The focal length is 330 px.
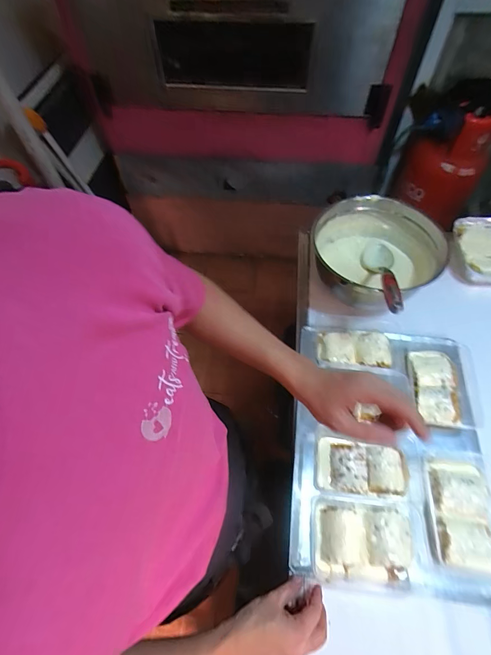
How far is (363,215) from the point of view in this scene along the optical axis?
76.4 cm

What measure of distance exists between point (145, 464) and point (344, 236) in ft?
2.362

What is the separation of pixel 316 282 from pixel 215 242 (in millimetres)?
1354

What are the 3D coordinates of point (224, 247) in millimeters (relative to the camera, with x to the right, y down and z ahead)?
(-131, -499, 2050)

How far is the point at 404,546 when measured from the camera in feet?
1.639

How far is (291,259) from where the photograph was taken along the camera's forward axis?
78.58 inches

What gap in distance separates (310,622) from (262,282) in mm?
1624

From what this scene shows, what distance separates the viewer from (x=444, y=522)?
51.6cm

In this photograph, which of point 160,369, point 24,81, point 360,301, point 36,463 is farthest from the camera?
point 24,81

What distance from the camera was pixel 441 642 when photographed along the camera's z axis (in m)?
0.496

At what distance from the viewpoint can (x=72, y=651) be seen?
0.669ft

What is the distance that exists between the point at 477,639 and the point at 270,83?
1.574 meters

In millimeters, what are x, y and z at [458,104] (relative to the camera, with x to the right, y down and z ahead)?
(815, -851, 1247)

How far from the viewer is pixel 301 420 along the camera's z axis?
65.0 centimetres

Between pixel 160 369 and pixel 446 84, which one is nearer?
pixel 160 369

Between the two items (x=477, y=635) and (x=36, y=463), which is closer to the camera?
(x=36, y=463)

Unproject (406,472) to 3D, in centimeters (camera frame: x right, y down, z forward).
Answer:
(28.0, 25.2, 56.9)

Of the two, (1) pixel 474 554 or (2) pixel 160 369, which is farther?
(1) pixel 474 554

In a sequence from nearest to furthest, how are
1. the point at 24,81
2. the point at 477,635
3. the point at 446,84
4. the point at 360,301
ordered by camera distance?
the point at 477,635 → the point at 360,301 → the point at 24,81 → the point at 446,84

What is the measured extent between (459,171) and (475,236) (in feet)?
2.290

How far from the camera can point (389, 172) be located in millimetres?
1650

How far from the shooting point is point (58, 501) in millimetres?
183

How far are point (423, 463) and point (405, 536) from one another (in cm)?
12.9
